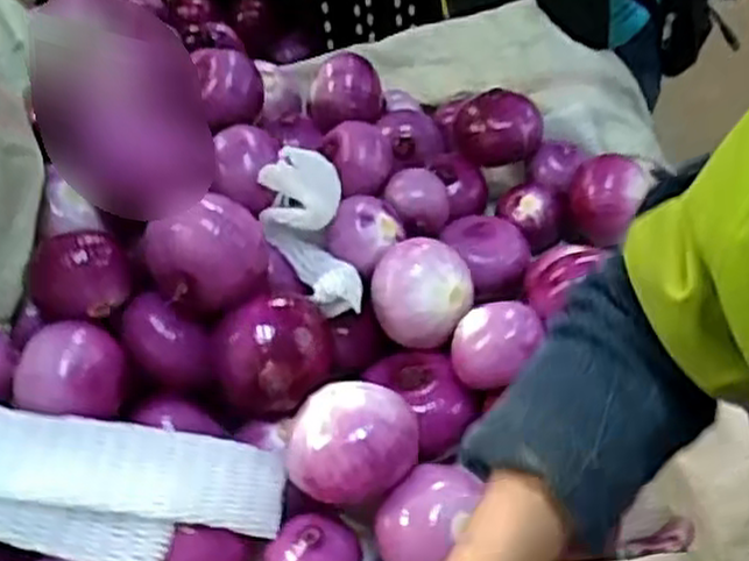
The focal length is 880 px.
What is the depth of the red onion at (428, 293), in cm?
70.5
